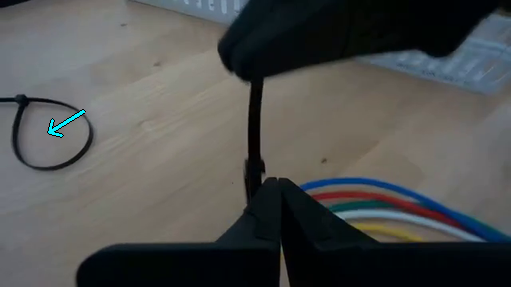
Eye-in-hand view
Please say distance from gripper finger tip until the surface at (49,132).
Something like 19.1cm.
